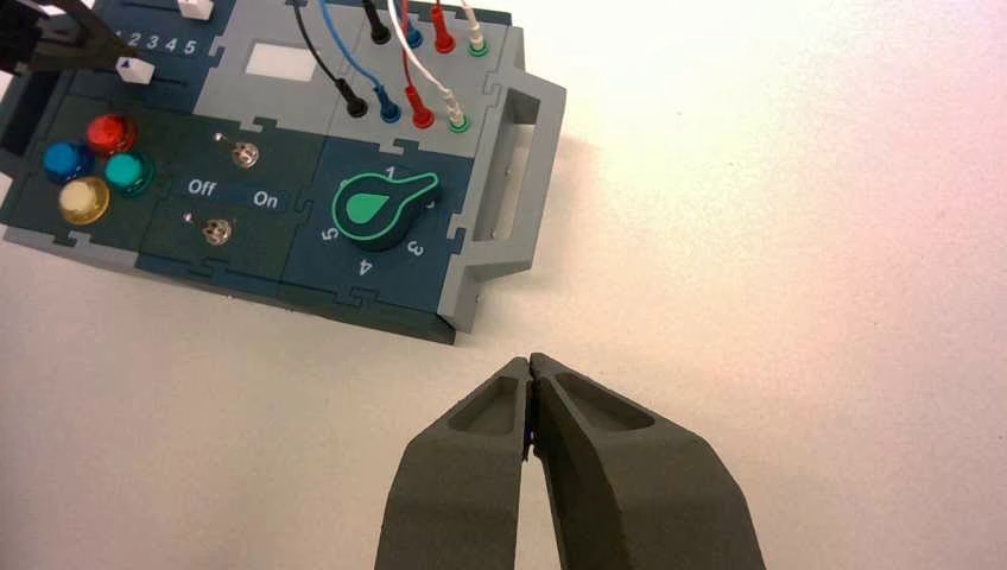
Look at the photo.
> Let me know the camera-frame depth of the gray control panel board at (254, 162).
Around 32 cm
